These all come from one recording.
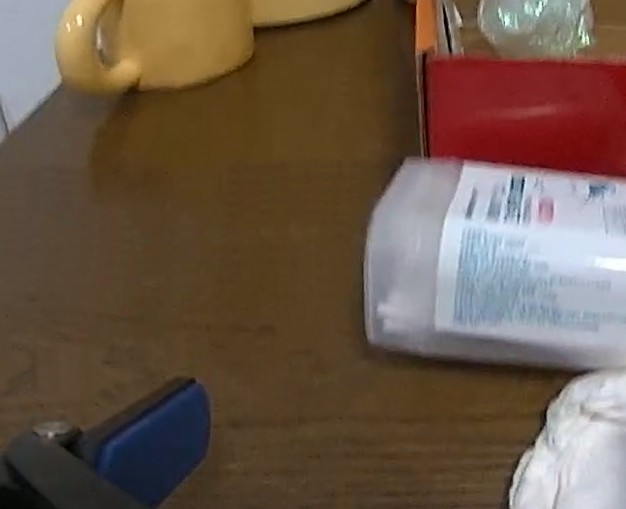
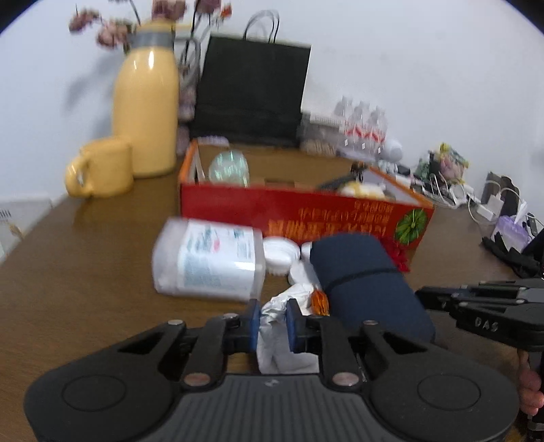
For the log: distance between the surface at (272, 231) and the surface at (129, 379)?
About 21.4 cm.
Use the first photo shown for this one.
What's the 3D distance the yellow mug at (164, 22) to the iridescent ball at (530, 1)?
About 19.7 cm.
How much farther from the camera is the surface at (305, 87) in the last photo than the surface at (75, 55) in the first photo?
27.2 cm.
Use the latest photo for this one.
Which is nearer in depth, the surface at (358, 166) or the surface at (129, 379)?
The surface at (129, 379).
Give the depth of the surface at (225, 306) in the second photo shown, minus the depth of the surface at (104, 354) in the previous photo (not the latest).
-4.0 cm.
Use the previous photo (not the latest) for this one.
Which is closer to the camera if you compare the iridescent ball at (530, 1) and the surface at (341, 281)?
The surface at (341, 281).
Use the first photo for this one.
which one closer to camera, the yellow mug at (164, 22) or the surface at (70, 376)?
The surface at (70, 376).
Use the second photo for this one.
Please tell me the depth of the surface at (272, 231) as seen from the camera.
About 25.7 cm.
